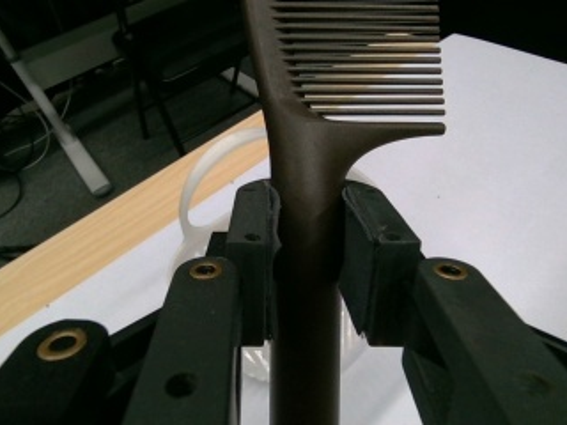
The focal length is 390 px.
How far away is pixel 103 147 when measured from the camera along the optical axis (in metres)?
1.507

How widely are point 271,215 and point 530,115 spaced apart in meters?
0.429

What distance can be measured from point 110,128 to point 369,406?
161.8 centimetres

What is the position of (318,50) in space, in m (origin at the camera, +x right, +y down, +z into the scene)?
(0.009, -0.044, 0.103)

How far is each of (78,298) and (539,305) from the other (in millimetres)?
361

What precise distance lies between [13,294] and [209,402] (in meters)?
0.399

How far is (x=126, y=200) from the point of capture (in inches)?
16.59

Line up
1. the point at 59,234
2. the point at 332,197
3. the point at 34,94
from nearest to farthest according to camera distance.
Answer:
the point at 332,197 → the point at 59,234 → the point at 34,94

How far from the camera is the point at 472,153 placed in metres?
0.384

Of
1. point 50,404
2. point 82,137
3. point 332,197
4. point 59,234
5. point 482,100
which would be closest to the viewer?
point 50,404

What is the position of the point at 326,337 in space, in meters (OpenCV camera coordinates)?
(0.011, 0.033, 0.100)

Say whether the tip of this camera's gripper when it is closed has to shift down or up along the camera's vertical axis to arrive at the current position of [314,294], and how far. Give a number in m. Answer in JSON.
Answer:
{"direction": "down", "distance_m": 0.019}

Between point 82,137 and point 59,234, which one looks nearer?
point 59,234

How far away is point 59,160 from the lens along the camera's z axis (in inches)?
58.43

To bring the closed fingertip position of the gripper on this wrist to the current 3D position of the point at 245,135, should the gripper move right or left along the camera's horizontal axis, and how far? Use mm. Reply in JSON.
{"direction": "left", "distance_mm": 30}

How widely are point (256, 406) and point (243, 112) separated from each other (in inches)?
55.24

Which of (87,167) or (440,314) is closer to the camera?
(440,314)

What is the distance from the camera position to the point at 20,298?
0.352 metres

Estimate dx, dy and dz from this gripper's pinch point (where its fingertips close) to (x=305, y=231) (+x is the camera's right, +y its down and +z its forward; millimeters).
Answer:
(-3, 3, -12)

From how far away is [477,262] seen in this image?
0.304 m

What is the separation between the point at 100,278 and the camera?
13.12 inches

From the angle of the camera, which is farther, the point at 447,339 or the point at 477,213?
the point at 477,213

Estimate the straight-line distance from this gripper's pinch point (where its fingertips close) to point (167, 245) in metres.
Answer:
0.266

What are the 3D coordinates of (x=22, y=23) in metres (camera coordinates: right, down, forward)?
(-0.936, -0.676, 1.356)

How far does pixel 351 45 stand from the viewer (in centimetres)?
10.3

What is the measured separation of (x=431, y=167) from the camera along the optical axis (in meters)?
0.377

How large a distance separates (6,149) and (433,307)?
191.5 cm
